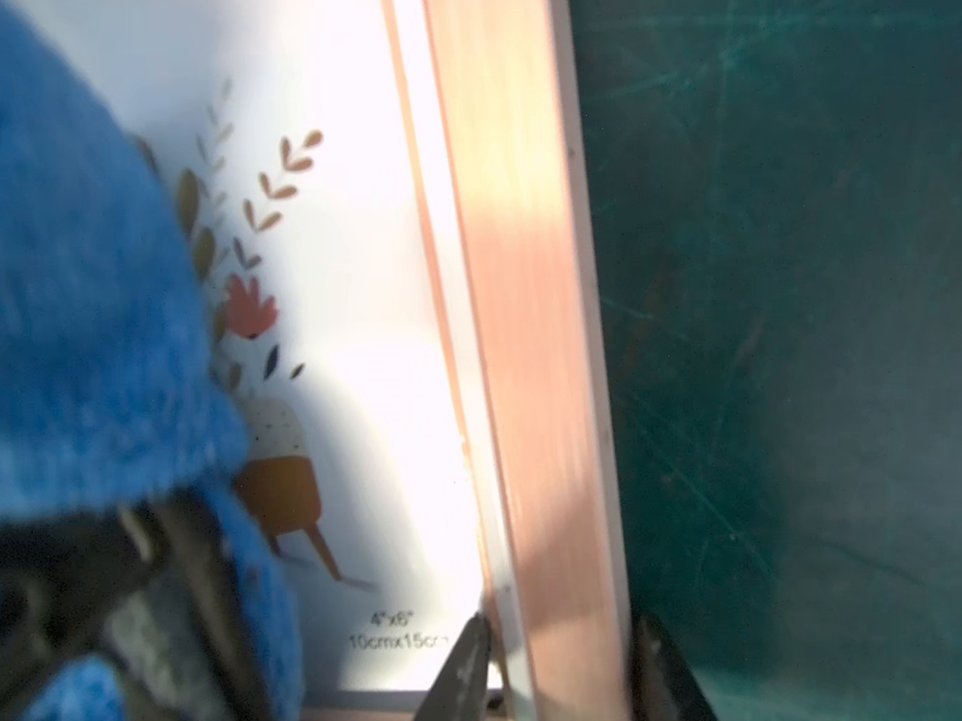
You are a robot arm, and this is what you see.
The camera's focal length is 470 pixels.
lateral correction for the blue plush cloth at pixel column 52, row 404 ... left
